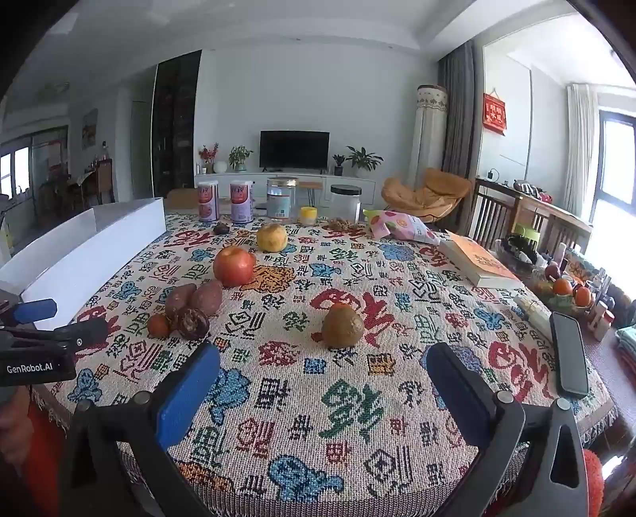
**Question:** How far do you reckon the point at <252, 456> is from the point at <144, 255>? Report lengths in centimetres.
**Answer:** 50.0 cm

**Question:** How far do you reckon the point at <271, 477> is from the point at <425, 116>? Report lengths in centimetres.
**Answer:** 314.5 cm

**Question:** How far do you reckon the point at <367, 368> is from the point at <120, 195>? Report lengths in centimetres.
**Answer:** 488.2 cm

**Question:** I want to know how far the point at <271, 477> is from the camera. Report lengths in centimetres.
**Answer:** 14.1 cm

